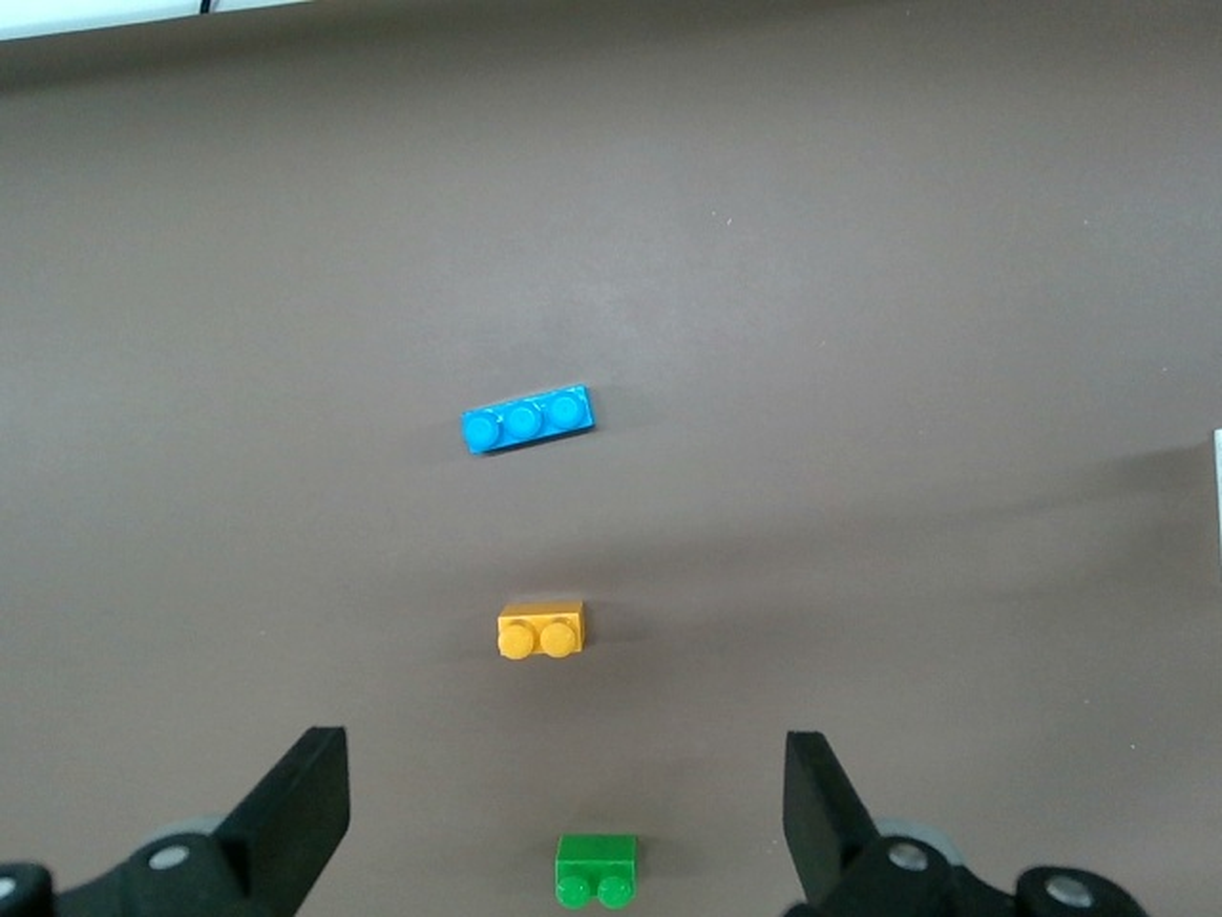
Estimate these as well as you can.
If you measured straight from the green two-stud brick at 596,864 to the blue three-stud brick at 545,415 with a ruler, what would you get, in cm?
35.5 centimeters
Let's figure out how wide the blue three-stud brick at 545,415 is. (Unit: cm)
3.4 centimeters
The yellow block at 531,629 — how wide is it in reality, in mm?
38 millimeters
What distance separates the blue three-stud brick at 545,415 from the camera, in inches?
21.5 inches
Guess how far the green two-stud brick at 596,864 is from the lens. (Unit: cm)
58.1 centimeters
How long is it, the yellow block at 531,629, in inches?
2.5 inches
